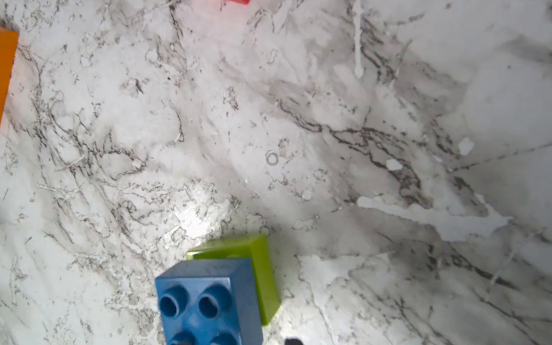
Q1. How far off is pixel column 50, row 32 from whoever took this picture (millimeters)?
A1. 182 mm

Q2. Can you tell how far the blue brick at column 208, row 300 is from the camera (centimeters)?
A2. 11.0 cm

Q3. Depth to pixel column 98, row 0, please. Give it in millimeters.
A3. 171 mm

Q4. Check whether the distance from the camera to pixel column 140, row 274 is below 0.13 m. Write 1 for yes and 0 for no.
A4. 0

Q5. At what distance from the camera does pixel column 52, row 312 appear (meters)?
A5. 0.188 m

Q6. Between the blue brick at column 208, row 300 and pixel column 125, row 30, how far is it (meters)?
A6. 0.137 m

